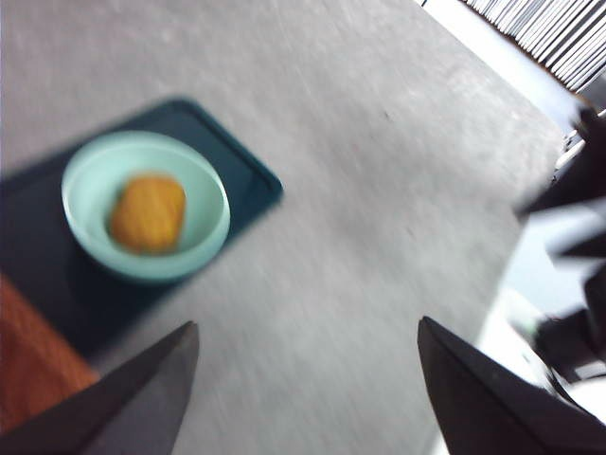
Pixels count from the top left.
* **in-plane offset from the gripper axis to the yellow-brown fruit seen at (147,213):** Left by 0.13m, then down by 0.04m.
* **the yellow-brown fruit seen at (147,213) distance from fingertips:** 0.26m.
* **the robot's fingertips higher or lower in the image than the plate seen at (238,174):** Lower.
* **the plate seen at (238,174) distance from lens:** 0.46m.
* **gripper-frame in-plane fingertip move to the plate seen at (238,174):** Left by 0.08m, then down by 0.04m.
